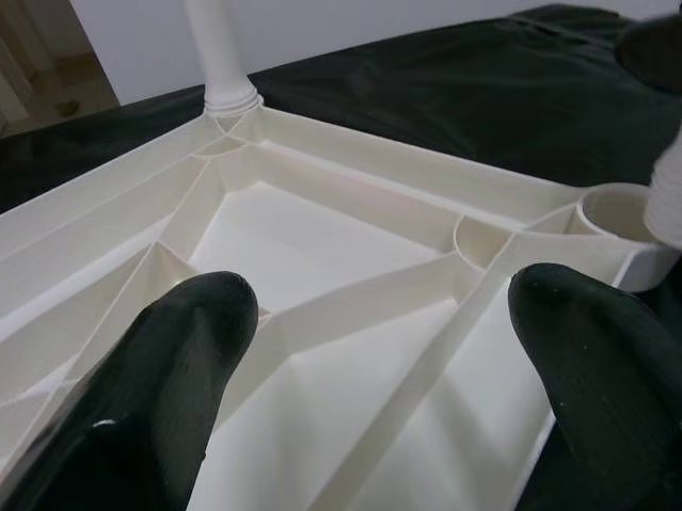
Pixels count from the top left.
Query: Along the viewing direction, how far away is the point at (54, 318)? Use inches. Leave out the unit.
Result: 10.0
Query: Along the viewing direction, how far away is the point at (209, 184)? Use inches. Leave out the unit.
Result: 13.0
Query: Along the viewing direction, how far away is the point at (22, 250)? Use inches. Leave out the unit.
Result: 10.7
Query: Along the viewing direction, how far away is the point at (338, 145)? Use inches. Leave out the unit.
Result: 12.6
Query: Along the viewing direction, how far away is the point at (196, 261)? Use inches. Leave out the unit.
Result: 11.7
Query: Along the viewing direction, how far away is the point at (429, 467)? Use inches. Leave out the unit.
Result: 6.8
